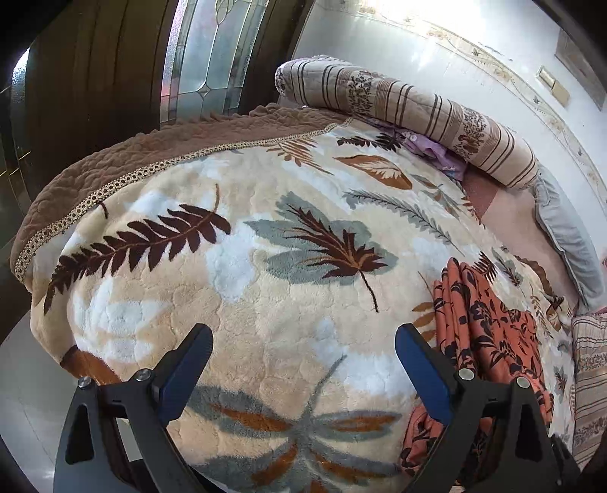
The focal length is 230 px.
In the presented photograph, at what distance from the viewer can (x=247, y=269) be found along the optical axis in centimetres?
18.6

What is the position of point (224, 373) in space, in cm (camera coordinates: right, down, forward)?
(-5.2, 7.4, 13.5)

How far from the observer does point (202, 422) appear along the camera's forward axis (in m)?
0.11

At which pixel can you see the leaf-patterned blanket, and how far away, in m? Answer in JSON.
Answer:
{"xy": [243, 266], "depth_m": 0.186}

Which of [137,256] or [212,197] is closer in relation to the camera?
[137,256]

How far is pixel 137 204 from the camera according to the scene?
0.18m

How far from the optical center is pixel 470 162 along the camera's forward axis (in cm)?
46.2

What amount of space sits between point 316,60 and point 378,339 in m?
0.68

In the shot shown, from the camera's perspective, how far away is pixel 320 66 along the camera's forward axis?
1.482 feet

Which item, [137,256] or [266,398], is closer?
[266,398]

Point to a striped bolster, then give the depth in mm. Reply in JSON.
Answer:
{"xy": [410, 110], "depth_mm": 425}

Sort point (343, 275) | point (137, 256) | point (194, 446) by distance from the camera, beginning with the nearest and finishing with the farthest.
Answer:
point (194, 446) → point (137, 256) → point (343, 275)

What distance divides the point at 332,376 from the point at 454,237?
14.90 inches

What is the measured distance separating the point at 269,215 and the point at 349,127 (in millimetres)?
469

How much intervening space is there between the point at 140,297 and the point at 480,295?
33.5cm

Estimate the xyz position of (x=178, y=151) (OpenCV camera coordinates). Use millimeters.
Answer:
(-168, -147, 257)

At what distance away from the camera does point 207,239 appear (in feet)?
0.62

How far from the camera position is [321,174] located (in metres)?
0.34

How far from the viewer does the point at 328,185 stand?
31.8 centimetres
